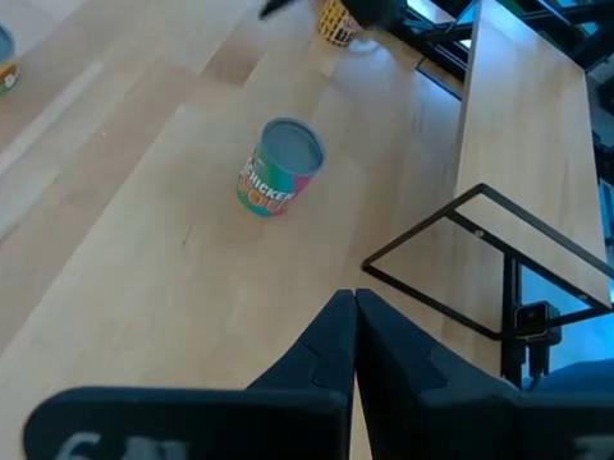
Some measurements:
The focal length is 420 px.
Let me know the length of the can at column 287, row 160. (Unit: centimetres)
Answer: 10.2
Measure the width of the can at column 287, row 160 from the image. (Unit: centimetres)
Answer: 5.7
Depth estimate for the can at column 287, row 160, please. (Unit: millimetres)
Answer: 383
